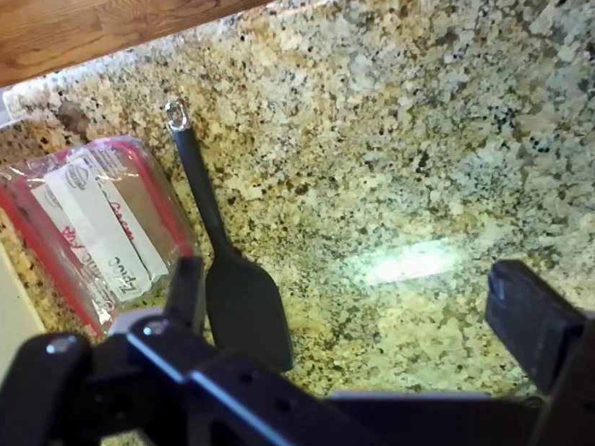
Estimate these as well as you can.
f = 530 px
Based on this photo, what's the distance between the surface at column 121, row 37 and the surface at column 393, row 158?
Just about 52.4 in.
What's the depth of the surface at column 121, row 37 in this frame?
That's 63.3 in.
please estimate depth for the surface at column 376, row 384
Roughly 26.6 in.
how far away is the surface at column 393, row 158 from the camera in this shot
21.9 in, roughly.
